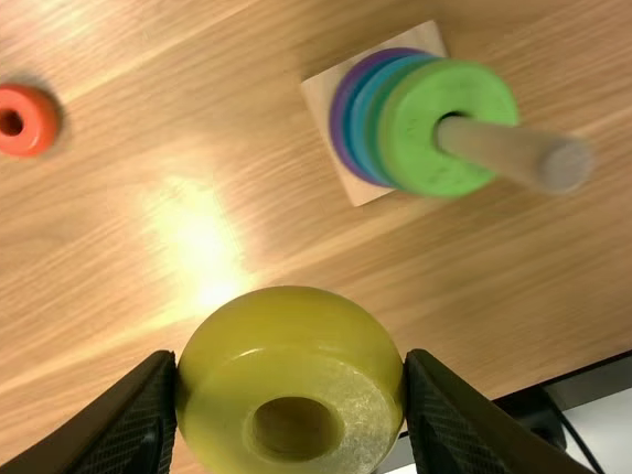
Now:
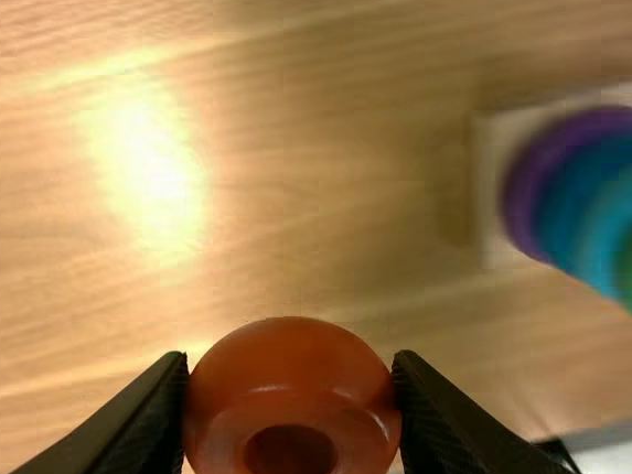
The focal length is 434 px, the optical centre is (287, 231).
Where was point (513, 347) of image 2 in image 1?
[436, 286]
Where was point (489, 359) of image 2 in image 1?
[417, 302]
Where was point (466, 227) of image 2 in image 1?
[338, 178]
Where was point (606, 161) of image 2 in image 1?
[361, 82]
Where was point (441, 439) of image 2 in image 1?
on the gripper
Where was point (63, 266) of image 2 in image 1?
[42, 263]
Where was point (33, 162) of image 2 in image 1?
[8, 187]
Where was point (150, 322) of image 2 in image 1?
[114, 302]
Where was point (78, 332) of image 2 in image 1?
[64, 318]
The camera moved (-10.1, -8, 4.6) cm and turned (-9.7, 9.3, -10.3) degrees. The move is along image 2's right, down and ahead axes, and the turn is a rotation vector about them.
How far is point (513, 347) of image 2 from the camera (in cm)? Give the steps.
In image 1: (436, 286)
Lens distortion: small
Without the rotation = (436, 286) rotated by (9.7, -9.3, 10.3) degrees = (355, 230)
Disparity in x = 355 - 513 = -158 px
Pixels from centre = 355 - 287 = 68 px
Depth = (focal length · move right - pixels from centre · move ahead) / disparity = (434 · (-10.1) - 68 · 4.6) / (-158) = (-4383.4 - 312.8) / (-158) = -4696.2 / (-158) = 29.7 cm
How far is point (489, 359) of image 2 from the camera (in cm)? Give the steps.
In image 1: (417, 302)
Lens distortion: small
Without the rotation = (417, 302) rotated by (9.7, -9.3, 10.3) degrees = (334, 242)
Disparity in x = 334 - 489 = -155 px
Pixels from centre = 334 - 287 = 47 px
Depth = (focal length · move right - pixels from centre · move ahead) / disparity = (434 · (-10.1) - 47 · 4.6) / (-155) = (-4383.4 - 216.2) / (-155) = -4599.6 / (-155) = 29.7 cm
